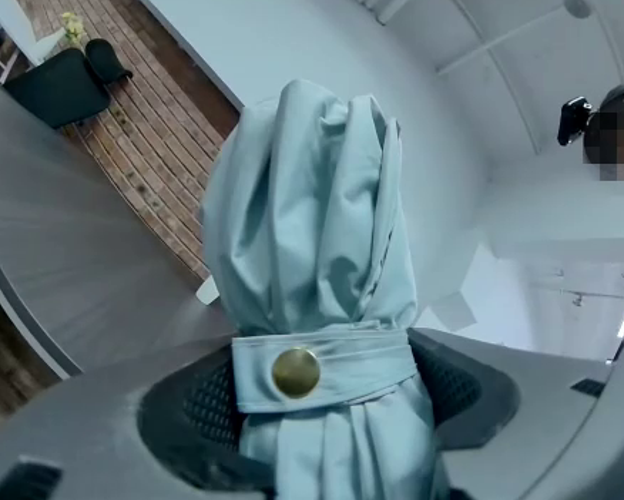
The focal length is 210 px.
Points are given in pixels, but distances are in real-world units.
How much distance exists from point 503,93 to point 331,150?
7.074 feet

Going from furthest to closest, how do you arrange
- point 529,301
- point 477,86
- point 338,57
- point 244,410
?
1. point 529,301
2. point 477,86
3. point 338,57
4. point 244,410

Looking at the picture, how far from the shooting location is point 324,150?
9.9 cm

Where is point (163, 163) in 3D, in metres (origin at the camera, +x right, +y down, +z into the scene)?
(-0.696, -0.382, 0.851)

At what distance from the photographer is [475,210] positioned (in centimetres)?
150.9

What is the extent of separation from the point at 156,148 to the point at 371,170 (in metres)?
1.139

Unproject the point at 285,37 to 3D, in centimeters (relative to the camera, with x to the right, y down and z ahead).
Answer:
(-17.9, -115.5, 85.9)

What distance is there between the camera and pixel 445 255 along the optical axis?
4.337 ft

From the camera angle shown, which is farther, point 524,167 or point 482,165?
point 482,165

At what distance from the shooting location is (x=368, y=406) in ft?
0.251

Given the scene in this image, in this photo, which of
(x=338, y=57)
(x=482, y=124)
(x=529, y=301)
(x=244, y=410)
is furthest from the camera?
(x=529, y=301)

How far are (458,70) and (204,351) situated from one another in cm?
226.1

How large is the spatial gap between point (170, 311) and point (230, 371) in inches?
20.90

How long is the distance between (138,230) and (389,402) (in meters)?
0.960

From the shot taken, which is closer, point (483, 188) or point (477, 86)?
point (477, 86)

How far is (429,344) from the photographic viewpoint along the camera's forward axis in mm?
86

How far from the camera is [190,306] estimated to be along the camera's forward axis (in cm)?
62.9

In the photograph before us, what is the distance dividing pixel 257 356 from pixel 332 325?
0.114ft

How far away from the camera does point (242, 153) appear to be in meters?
0.100

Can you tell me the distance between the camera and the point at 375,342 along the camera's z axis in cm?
8.9

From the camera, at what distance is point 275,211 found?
0.096 metres

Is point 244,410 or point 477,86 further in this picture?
point 477,86

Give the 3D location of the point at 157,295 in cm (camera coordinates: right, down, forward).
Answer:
(-40.4, 12.5, 50.7)
